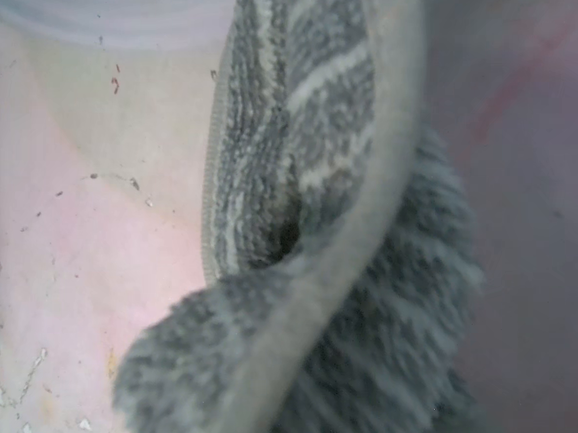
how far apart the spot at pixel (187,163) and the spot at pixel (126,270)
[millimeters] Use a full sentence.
A string stretched from the spot at pixel (187,163) to the spot at pixel (126,270) would measure 50mm.
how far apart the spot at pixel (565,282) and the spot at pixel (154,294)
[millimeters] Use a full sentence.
A string stretched from the spot at pixel (565,282) to the spot at pixel (154,294) would measure 126mm.
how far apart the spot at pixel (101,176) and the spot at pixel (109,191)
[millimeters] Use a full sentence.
A string stretched from the spot at pixel (101,176) to the spot at pixel (109,191) would measure 7mm.
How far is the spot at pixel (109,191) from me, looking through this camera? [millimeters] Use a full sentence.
From where the picture was taken, the spot at pixel (109,191) is about 128mm away.
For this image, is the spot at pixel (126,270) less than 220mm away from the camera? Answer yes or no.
Yes
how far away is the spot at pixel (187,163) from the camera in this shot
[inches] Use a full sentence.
The camera sees the spot at pixel (187,163) at a depth of 4.5in.
